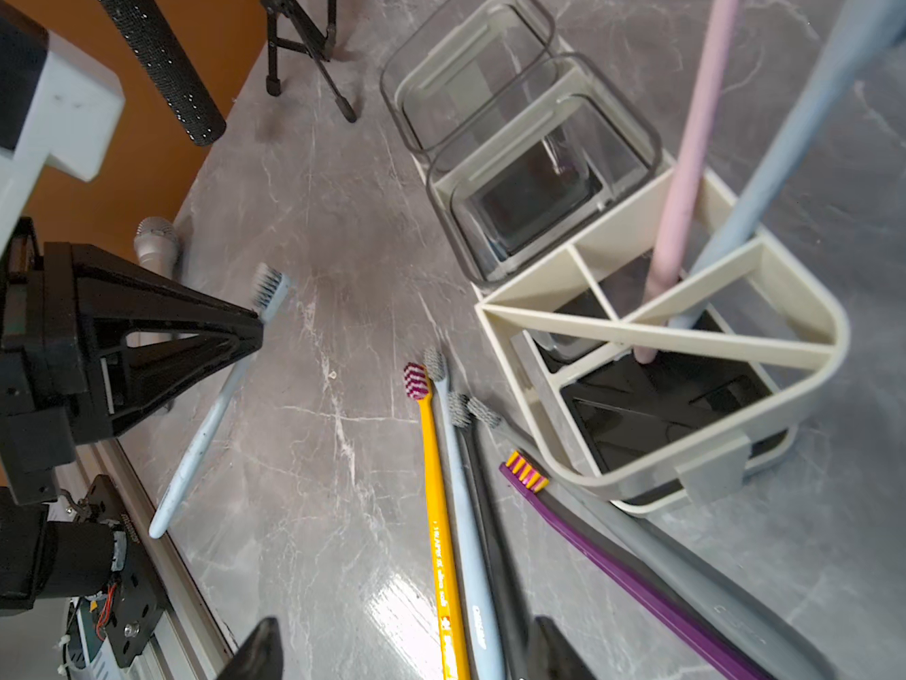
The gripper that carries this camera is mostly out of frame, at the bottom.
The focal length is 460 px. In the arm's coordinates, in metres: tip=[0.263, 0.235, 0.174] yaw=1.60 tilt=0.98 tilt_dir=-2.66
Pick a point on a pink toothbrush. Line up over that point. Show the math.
Pink toothbrush: at (684, 184)
Going straight down, the gripper lands at: (590, 606)
Gap right in the picture ≈ 0.068 m
Gap up in the picture ≈ 0.115 m
Picture right, in the arm's axes = (cos(yaw), sin(yaw)) = (cos(1.60), sin(1.60)) = (-0.029, 1.000)
Picture up, in the arm's axes = (-sin(yaw), cos(yaw)) = (-1.000, -0.029)
Move = gap right × picture right + gap up × picture up = 0.068 × (-0.029, 1.000) + 0.115 × (-1.000, -0.029) = (-0.117, 0.065) m
Goal = tip + move = (0.263, 0.235) + (-0.117, 0.065) = (0.146, 0.300) m
Distance to move = √((-0.117)² + 0.065²) = 0.134 m
Lined up to begin with (within 0.02 m)? 0.134 ≥ 0.02, so no
